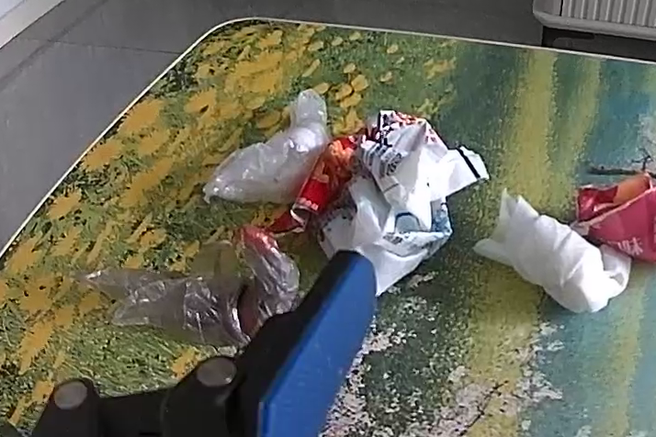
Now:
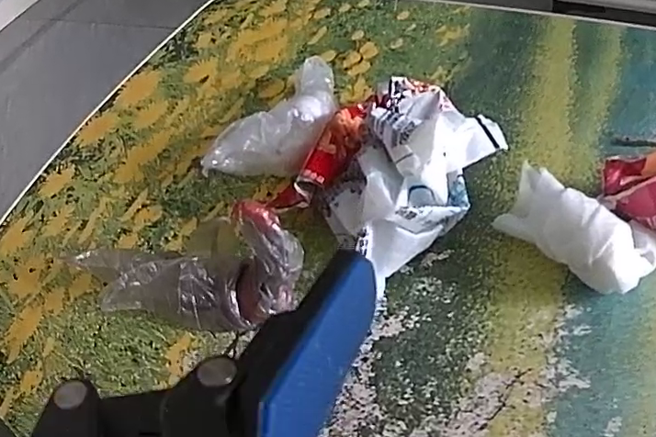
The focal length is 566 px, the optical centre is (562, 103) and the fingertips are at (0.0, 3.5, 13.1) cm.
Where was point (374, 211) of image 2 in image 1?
[363, 237]
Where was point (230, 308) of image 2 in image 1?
[231, 324]
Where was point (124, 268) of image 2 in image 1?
[133, 287]
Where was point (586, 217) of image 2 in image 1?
[558, 242]
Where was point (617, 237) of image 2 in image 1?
[587, 260]
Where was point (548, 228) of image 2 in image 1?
[523, 252]
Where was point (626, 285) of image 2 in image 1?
[596, 304]
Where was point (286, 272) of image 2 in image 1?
[284, 292]
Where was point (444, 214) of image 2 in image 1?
[428, 239]
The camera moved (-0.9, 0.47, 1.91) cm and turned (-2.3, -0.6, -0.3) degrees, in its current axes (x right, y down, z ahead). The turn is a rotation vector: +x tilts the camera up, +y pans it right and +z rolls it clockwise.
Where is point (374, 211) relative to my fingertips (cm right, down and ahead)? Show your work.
In image 1: (363, 237)
Lens distortion: too large to triangulate
Estimated depth: about 20.3 cm
Right of the camera: about -7.1 cm
Down from the camera: about 4.1 cm
Offset = (right, down, depth) - fingertips = (-7.1, 4.1, 20.3) - (0.0, 3.5, 13.1) = (-7.1, 0.6, 7.2) cm
Is that point where the fingertips would close? no
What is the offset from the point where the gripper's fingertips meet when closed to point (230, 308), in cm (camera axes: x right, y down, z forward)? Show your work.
In image 1: (231, 324)
Lens distortion: too large to triangulate
Estimated depth: about 18.0 cm
Right of the camera: about -12.8 cm
Down from the camera: about 7.9 cm
Offset = (right, down, depth) - fingertips = (-12.8, 7.9, 18.0) - (0.0, 3.5, 13.1) = (-12.8, 4.4, 4.9) cm
Is that point where the fingertips would close? no
